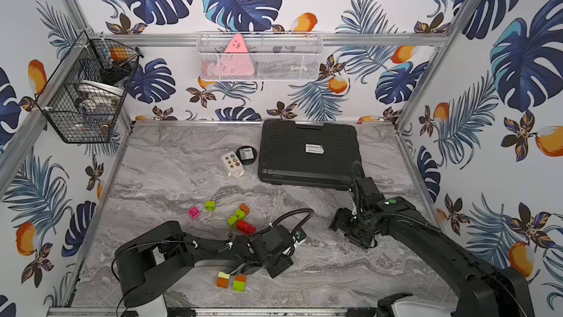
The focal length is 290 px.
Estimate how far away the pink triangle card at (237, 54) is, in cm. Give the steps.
Opposite edges: (237, 33), (237, 75)
Actual size ≈ 13.2 cm
Apparent size = 75 − 33 = 42 px
Depth = focal length × actual size ÷ apparent size = 290 × 13.2 ÷ 42 = 91.1 cm
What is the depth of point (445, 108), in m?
0.99
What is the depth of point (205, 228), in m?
0.94
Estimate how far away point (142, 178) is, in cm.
107.0
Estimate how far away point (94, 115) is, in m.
0.87
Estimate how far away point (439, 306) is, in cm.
54.9
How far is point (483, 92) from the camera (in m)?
0.82
